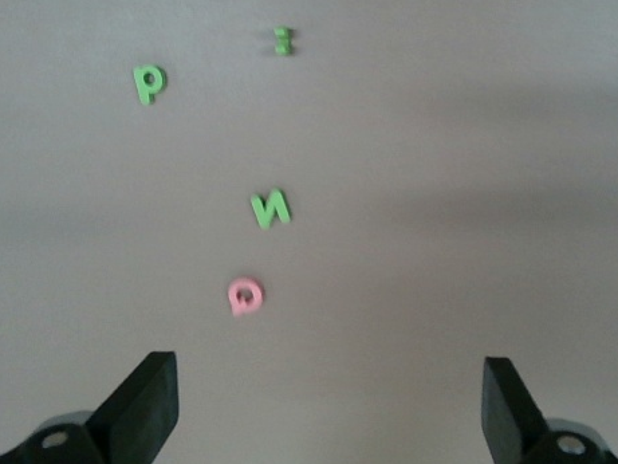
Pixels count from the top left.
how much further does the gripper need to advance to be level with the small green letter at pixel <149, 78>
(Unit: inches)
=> 12.4 in
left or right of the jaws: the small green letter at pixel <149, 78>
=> Left
